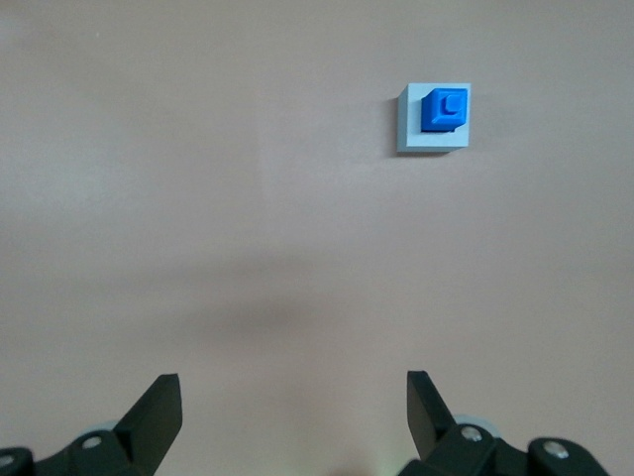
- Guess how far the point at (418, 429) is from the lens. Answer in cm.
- about 13.3 cm
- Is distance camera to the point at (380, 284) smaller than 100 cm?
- yes
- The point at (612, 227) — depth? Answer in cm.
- about 65.1 cm
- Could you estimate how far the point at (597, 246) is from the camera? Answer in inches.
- about 25.8 in
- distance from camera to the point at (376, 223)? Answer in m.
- about 0.655 m
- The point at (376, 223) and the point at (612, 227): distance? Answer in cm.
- about 40.7 cm
